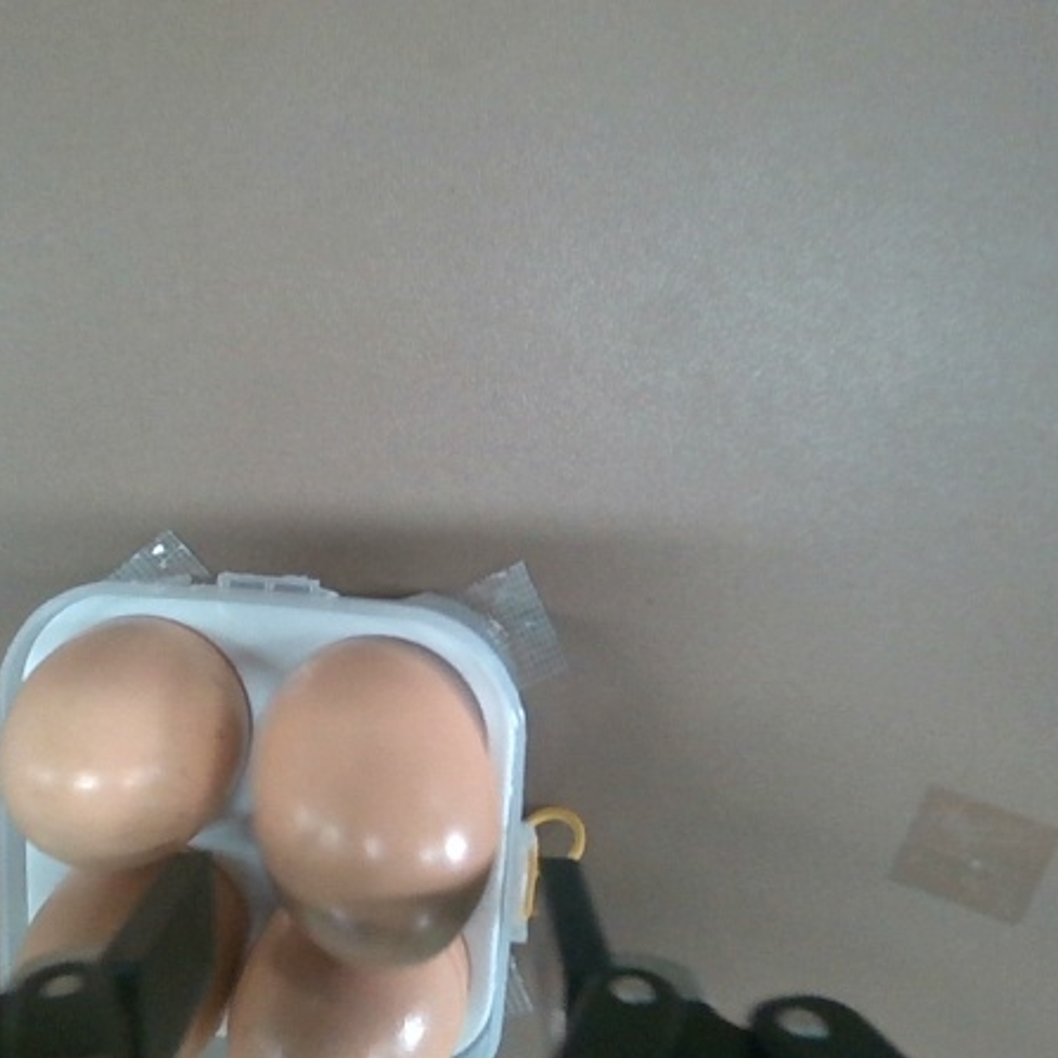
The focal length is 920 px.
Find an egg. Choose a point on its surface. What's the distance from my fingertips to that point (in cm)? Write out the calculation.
Where the fingertips would meet: pixel (378, 905), depth ≈ 16.4 cm
Egg: pixel (349, 1021), depth ≈ 14.5 cm
Ahead = object depth - fingertip depth = 14.5 - 16.4 = -1.9 cm
Right of the fingertips ≈ -0.4 cm
Down from the fingertips ≈ 1.2 cm
Total distance = √(ahead² + right² + down²) = √((-1.9)² + (-0.4)² + 1.2²) = 2.3 cm
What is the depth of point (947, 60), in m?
0.18
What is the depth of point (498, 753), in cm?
16.8
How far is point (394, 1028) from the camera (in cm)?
14.6
